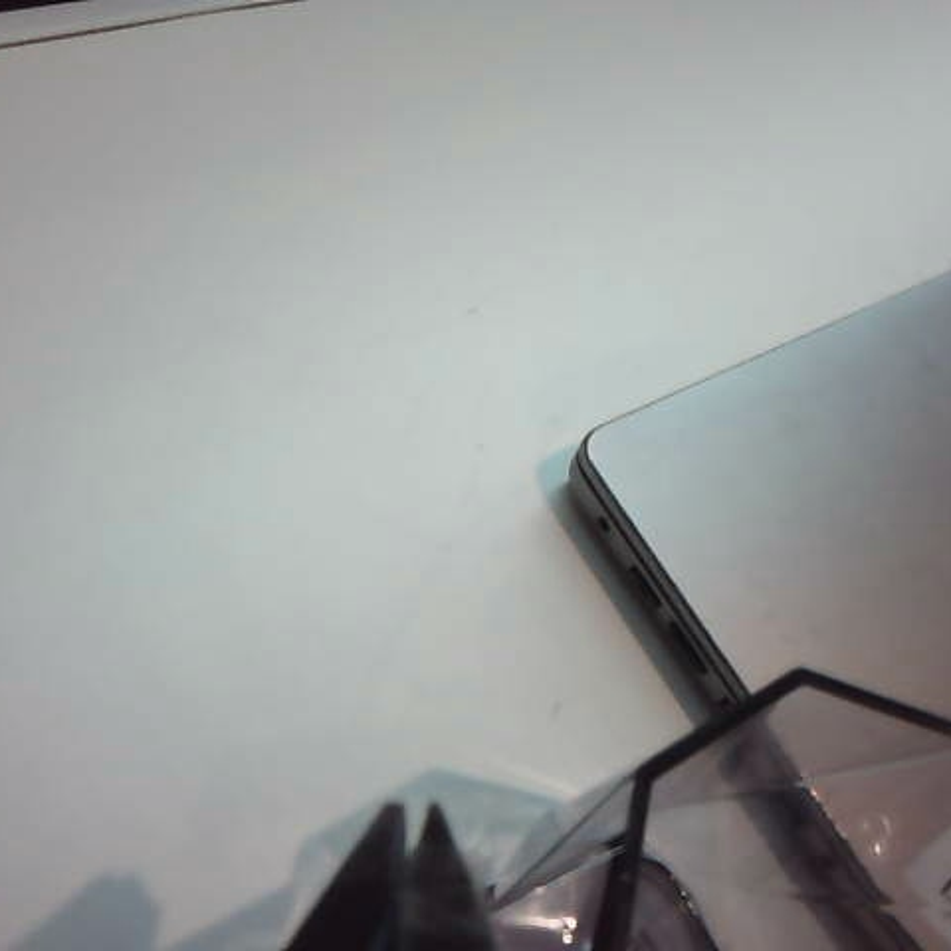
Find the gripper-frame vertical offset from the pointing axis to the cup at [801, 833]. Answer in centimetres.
down: 10.3 centimetres
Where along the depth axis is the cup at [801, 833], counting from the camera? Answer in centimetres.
21.9 centimetres
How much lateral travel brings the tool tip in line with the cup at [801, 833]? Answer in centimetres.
right: 8.1 centimetres
